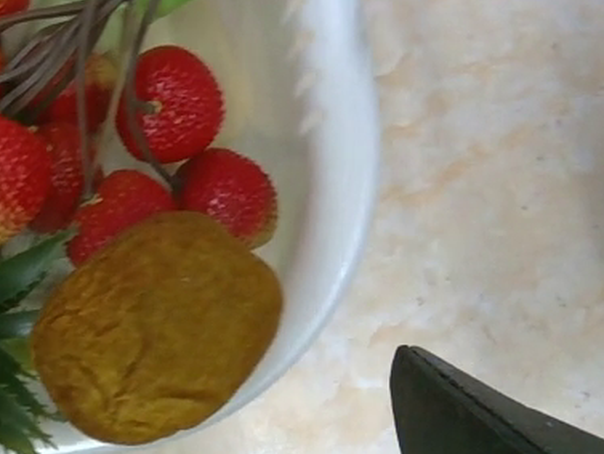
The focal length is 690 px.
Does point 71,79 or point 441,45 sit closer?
point 71,79

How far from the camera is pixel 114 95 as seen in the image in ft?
0.64

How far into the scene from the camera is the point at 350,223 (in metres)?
0.20

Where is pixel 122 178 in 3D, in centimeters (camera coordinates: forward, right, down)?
(20.8, -5.5, -1.5)

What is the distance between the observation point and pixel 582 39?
376 mm

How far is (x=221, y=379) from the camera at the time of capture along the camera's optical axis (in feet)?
0.56

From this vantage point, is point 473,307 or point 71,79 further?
point 473,307

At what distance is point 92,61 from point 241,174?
5.8 cm

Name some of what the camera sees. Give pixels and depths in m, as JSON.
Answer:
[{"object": "basin", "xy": [337, 162], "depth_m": 0.205}, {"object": "brown fruit", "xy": [156, 326], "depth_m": 0.161}]

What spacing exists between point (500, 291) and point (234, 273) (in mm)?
220

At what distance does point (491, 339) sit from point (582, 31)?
15.9 cm

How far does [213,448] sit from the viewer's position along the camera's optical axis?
33.8 cm

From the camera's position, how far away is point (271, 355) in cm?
20.0

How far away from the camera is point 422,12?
368 millimetres

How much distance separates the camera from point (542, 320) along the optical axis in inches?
14.26

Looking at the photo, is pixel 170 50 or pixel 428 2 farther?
pixel 428 2

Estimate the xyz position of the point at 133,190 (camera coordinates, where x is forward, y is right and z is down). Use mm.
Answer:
(206, -51, -11)

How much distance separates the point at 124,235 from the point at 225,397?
0.05 meters
